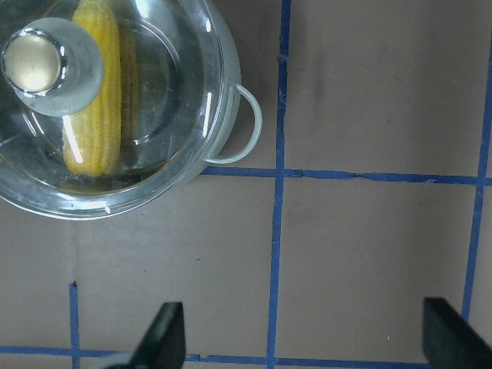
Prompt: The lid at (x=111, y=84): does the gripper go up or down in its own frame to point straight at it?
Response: up

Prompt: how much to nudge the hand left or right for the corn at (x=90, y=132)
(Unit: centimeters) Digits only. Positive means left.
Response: 17.8

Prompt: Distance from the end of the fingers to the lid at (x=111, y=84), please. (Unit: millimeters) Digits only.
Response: 293

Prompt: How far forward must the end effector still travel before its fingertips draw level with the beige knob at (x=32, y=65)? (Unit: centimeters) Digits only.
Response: 10.9

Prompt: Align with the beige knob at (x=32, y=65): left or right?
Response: left

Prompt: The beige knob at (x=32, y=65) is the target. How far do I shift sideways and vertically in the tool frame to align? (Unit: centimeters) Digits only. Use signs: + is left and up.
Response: (16.9, 11.3)

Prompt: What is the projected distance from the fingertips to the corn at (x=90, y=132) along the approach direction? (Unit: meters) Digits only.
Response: 0.207

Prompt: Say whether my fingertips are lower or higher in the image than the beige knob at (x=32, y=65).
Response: lower

